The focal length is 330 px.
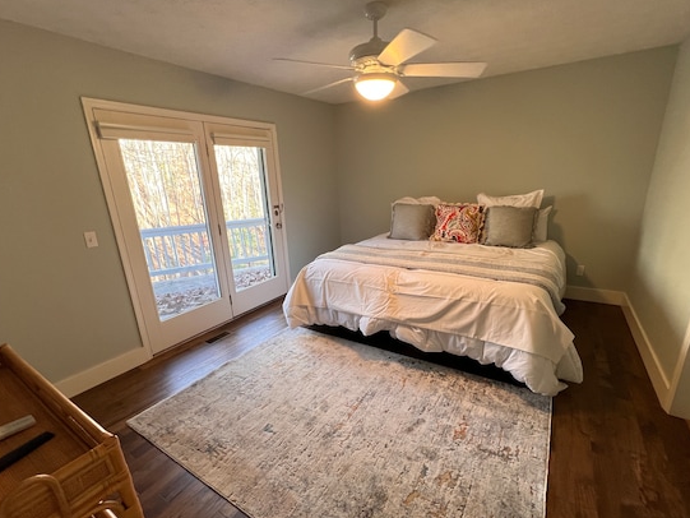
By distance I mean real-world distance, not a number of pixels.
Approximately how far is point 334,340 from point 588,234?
9.09 ft

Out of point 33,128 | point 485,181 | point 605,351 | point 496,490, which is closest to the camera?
point 496,490

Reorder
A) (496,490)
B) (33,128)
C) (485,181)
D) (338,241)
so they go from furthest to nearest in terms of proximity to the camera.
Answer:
1. (338,241)
2. (485,181)
3. (33,128)
4. (496,490)

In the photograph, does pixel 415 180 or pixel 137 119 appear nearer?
pixel 137 119

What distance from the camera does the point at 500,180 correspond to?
361cm

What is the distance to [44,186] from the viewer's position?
6.71 ft

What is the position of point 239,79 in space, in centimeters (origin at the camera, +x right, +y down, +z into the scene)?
(-98, -165, 314)

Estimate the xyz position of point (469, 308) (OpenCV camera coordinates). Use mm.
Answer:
(812, 326, 2083)

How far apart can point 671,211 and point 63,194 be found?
4.10m

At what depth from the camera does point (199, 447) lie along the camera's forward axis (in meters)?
1.70

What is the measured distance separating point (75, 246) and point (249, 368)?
1.42 metres

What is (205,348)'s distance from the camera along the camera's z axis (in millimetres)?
2755

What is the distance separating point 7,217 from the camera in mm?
1912

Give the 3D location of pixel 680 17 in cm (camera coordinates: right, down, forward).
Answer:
(220, -157, 220)

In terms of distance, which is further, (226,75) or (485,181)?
(485,181)

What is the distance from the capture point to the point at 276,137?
3600 mm

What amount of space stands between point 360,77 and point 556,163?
240 cm

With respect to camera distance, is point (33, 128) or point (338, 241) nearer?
point (33, 128)

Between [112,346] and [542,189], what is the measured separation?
415 centimetres

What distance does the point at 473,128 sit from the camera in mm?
3647

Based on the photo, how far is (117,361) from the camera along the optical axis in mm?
2424

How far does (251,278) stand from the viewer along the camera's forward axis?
3588mm

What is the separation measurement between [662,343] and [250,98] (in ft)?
12.7
